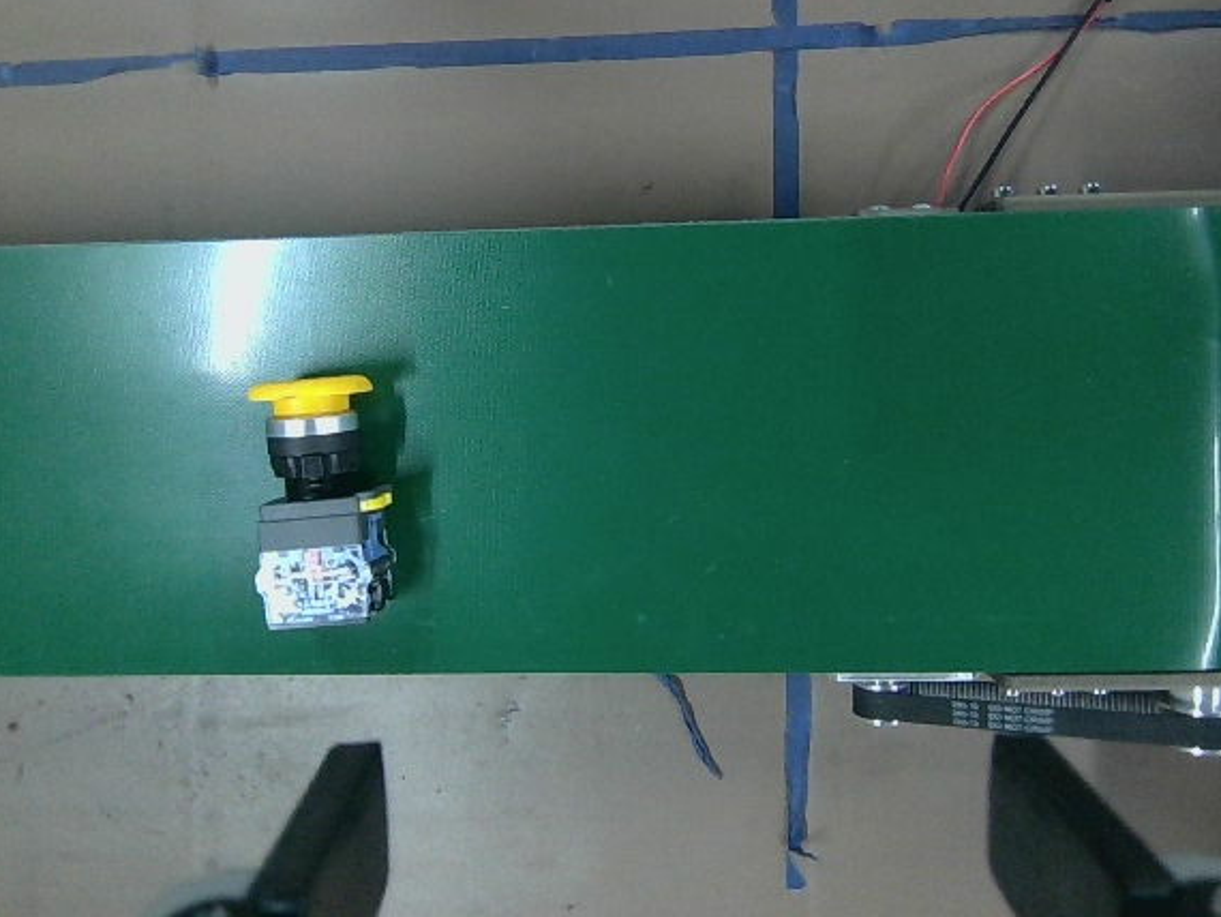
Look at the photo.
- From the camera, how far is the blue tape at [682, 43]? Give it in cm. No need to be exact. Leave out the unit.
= 40
